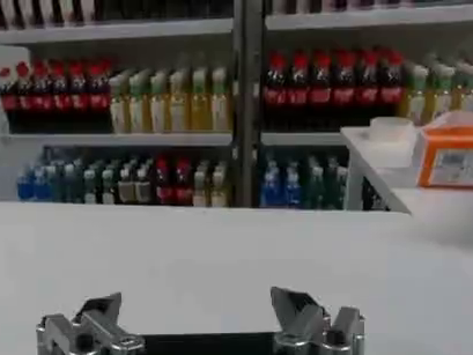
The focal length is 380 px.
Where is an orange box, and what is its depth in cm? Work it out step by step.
Pixel: (467, 157)
Edges: (472, 126), (472, 187)
Size in pixels = 187 - 126 = 61 px
Actual size ≈ 10.5 cm
Depth = focal length * actual size / size in pixels = 380 * 10.5 / 61 = 65.4 cm
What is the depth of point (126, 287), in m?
0.446
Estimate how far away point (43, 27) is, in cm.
132.7
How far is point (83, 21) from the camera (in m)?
1.304
